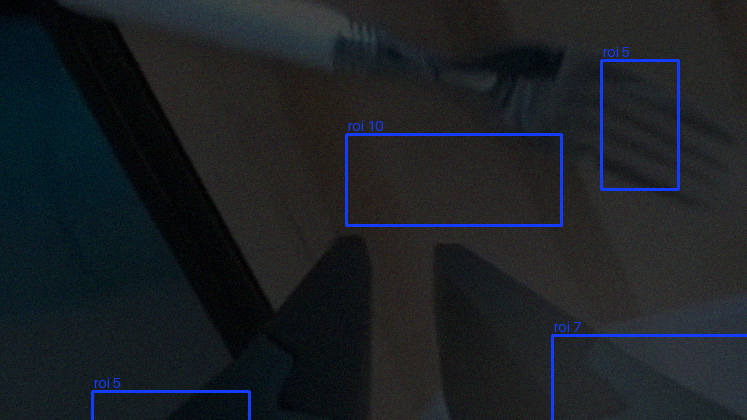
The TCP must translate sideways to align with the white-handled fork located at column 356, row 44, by 8 mm to the left.
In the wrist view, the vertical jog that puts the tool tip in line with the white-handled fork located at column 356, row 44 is 16 mm up.
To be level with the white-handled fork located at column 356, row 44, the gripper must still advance 76 mm.
